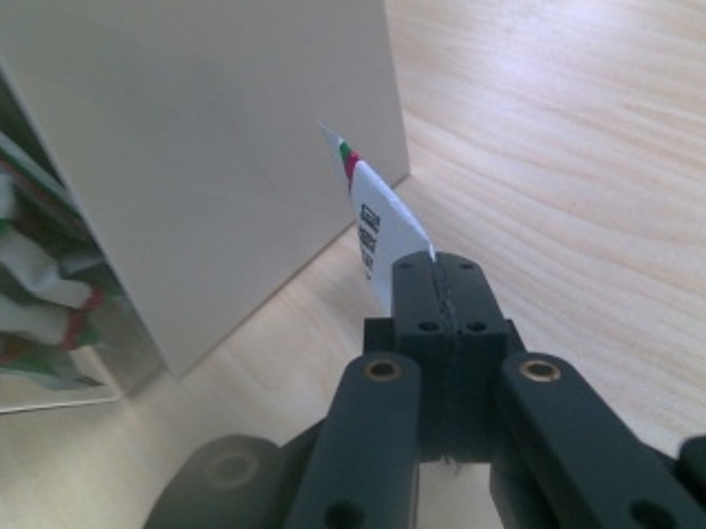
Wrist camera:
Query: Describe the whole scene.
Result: A dark gripper with its jaws closed holds a thin white packet with red and green markings and black print above a pale wood-grain surface. Beside it stands a plain, pale panel that looks like the side of a box. At the left edge, more white, green and red packets can be seen in a container.
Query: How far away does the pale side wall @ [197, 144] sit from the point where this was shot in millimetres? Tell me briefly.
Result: 133mm from the camera.
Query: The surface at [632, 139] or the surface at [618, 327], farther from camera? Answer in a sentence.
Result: I'd go with the surface at [632, 139].
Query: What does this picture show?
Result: It shows a dark robotic gripper pinching a thin white packet next to a pale box-like panel on a light wood-grain surface.
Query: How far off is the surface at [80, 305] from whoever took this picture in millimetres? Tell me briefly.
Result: 148mm from the camera.
